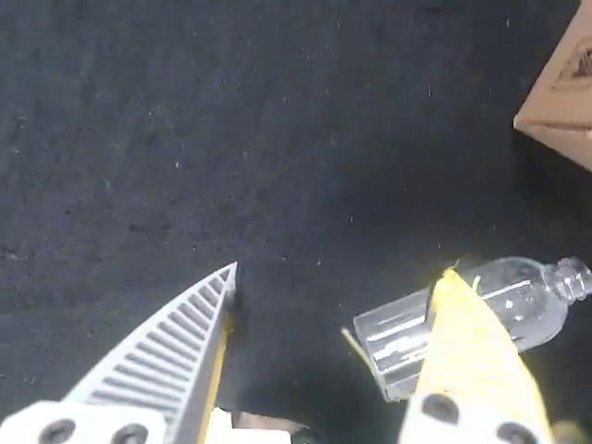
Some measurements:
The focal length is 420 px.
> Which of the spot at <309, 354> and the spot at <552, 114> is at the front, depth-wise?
The nearer one is the spot at <552, 114>.
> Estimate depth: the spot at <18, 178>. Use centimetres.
The spot at <18, 178> sits about 20 cm away.
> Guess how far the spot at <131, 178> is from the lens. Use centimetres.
21 cm or so.
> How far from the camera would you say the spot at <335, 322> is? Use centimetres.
Approximately 23 cm.
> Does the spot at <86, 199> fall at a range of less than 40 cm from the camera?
Yes.
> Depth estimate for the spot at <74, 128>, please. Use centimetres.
Roughly 20 cm.
